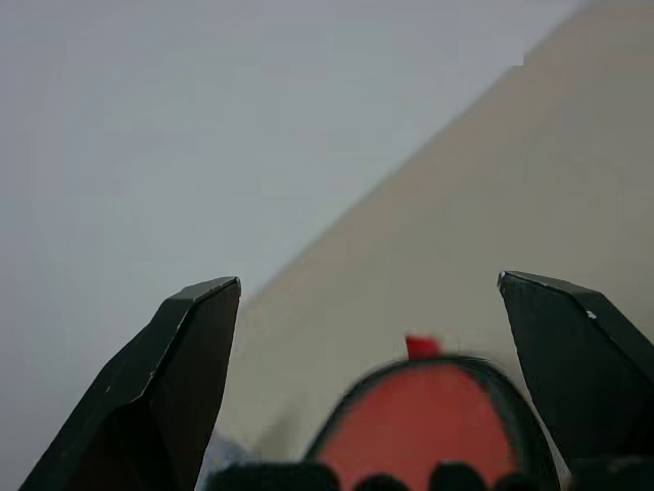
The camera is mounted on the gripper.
**Question:** Estimate how far from the lens the spot at pixel (x=590, y=370) is. I need it in millimetres. Just the number.
**Answer:** 70

**Question:** Taking depth into account, what's the distance between the spot at pixel (x=576, y=352) and the spot at pixel (x=605, y=446), in millimetres? Just the number.
**Answer:** 15

**Question:** Is the separation between the spot at pixel (x=502, y=278) and the camera under 180 mm? Reply YES or NO.
**Answer:** YES

